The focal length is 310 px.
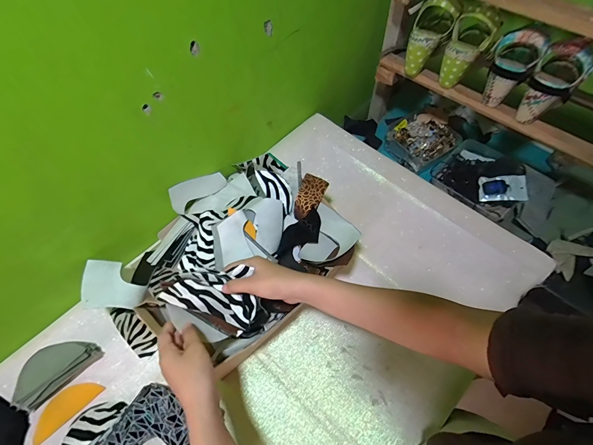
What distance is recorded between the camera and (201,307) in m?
0.43

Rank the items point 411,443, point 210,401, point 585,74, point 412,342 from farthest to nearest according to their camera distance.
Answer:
point 585,74
point 411,443
point 412,342
point 210,401

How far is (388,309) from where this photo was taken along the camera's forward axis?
0.39 metres

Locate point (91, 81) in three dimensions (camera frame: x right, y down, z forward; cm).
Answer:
(-26.1, -17.9, 39.3)

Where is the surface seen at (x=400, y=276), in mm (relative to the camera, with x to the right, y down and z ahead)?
(204, 106, 607)

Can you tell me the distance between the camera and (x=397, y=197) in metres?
0.67

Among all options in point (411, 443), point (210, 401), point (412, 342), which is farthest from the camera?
point (411, 443)

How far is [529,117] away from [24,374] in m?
0.99

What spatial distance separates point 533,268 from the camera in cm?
57.8

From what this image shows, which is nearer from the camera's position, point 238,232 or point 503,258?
point 238,232

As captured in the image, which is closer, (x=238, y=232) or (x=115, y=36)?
(x=115, y=36)

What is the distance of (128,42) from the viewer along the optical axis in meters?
0.40

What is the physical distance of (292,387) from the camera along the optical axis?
0.51 metres

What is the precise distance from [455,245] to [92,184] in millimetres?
652

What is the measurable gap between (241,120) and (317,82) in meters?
0.24

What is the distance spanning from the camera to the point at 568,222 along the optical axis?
719 millimetres

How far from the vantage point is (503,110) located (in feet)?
2.06

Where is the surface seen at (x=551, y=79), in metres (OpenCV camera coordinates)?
(0.458, -0.256, 0.554)

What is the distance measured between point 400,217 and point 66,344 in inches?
25.63

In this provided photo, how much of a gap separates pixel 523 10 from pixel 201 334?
2.364 feet

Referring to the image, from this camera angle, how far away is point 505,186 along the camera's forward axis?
735mm

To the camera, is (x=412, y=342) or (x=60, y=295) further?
(x=60, y=295)

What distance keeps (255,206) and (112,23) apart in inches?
11.93
